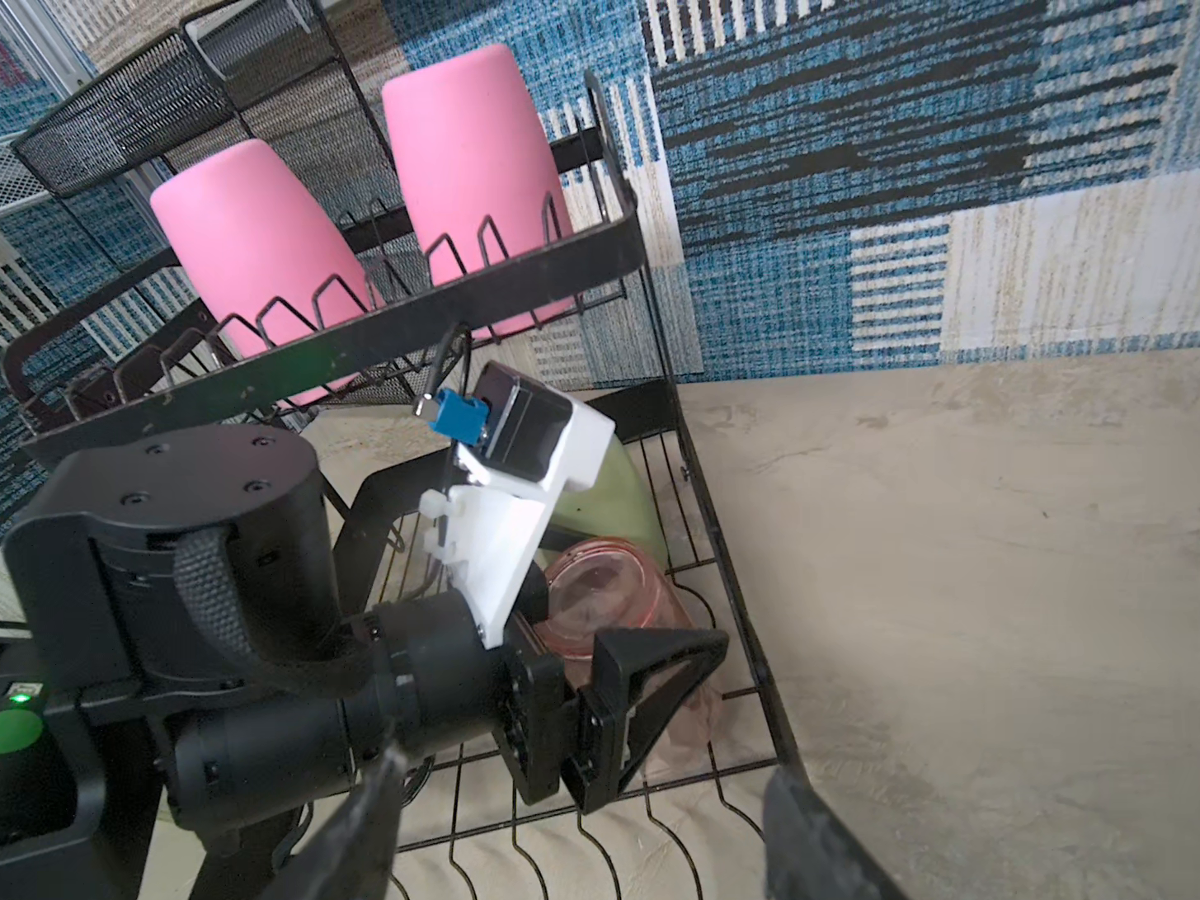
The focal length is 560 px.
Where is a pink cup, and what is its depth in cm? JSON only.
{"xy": [472, 156], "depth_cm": 23.6}
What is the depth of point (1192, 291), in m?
0.400
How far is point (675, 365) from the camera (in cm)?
59.5
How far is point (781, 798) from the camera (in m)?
0.086
